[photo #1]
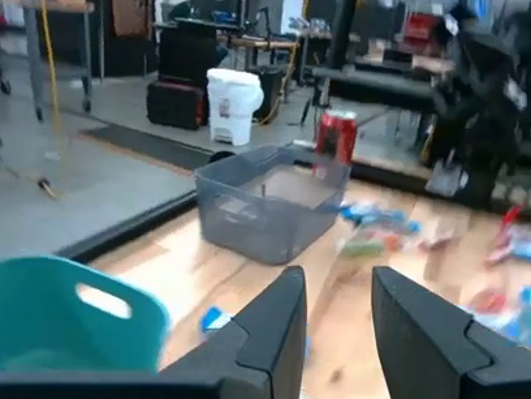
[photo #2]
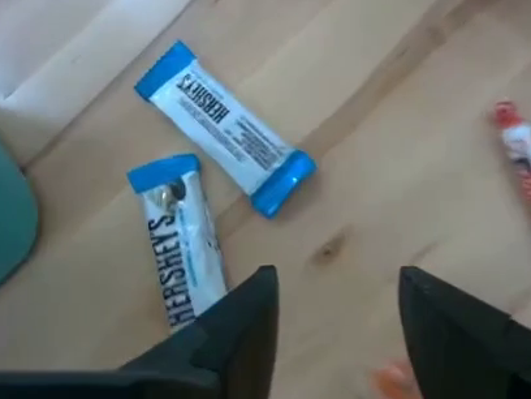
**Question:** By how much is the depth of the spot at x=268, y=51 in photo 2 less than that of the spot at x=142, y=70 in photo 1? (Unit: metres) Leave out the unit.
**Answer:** 5.928

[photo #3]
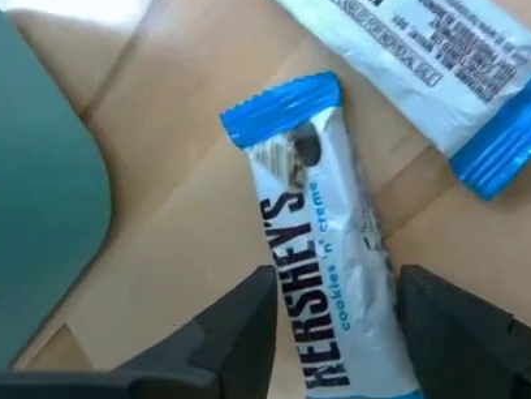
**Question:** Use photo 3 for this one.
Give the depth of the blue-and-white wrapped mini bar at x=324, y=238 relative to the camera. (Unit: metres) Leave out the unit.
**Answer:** 0.106

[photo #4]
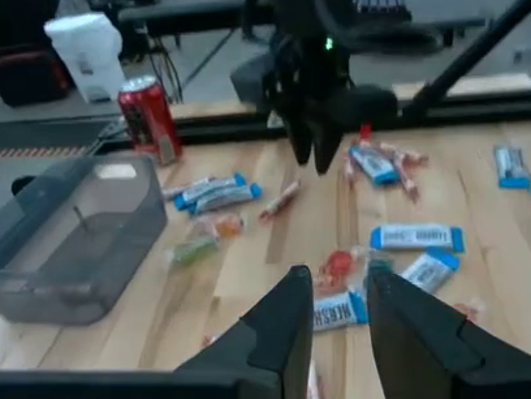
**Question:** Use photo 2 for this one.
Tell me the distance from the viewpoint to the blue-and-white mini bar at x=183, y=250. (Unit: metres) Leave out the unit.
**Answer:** 0.194

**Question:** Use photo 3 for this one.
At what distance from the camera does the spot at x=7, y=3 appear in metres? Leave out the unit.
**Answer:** 0.175

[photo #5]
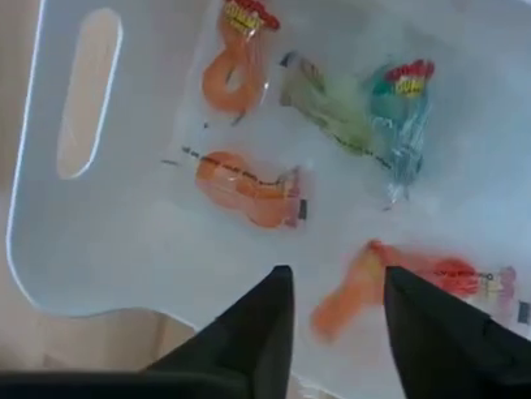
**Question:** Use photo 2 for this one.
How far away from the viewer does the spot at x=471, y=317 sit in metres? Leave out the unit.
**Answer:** 0.072

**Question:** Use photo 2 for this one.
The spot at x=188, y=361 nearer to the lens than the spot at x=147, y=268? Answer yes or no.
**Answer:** yes

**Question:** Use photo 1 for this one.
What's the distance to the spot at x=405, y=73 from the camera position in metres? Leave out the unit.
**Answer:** 1.199

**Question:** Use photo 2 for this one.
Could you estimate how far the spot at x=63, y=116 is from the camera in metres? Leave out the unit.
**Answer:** 0.233

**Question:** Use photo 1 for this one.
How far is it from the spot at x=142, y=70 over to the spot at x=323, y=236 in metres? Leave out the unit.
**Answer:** 6.156

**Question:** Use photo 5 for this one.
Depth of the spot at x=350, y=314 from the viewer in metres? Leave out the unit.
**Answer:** 0.193

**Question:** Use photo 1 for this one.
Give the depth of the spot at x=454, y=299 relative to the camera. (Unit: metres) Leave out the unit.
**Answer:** 0.443

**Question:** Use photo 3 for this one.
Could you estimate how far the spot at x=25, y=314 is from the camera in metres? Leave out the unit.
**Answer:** 0.148

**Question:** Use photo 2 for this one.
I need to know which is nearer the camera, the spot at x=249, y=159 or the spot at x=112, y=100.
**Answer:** spot at x=249, y=159

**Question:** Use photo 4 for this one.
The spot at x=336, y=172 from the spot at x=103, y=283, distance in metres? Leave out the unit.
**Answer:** 0.312

